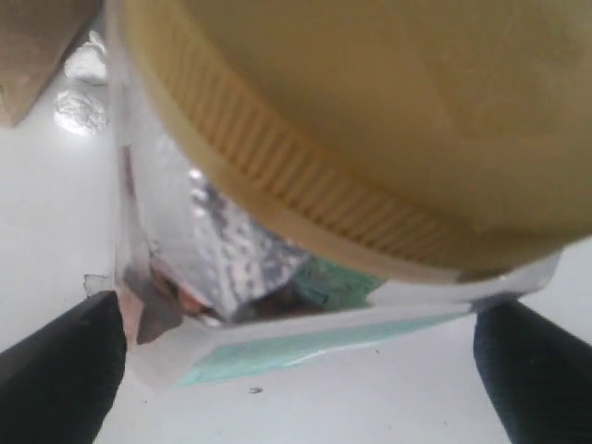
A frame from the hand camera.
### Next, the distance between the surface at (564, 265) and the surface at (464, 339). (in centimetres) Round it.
~9 cm

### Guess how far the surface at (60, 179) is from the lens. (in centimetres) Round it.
Depth: 19 cm.

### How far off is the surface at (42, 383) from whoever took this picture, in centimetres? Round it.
I'd say 8 cm.

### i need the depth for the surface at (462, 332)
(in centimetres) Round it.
Roughly 23 cm from the viewpoint.

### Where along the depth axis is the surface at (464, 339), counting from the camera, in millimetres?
About 227 mm.

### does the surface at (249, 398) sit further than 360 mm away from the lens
nope

